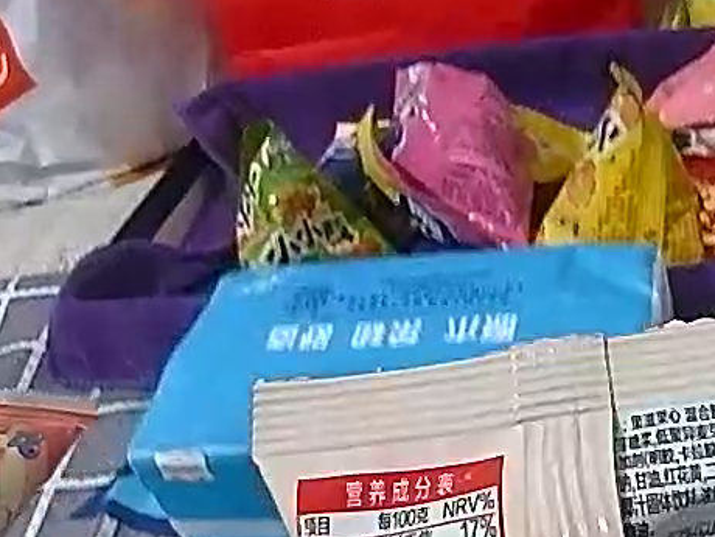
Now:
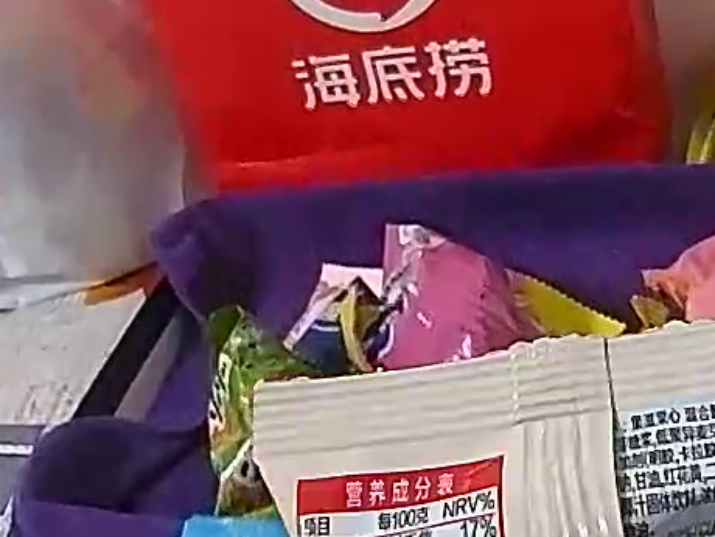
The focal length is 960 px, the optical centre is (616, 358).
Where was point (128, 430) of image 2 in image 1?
[162, 254]
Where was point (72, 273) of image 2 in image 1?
[100, 161]
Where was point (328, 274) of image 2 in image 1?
[342, 132]
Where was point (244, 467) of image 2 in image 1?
[271, 256]
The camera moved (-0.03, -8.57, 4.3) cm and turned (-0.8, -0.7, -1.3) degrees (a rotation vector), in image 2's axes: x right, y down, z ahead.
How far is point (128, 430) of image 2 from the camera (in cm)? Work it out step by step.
In image 1: (162, 254)
Lens distortion: too large to triangulate
Depth ≈ 35.2 cm
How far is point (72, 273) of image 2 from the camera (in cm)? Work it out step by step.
In image 1: (100, 161)
Lens distortion: too large to triangulate
Depth ≈ 46.7 cm
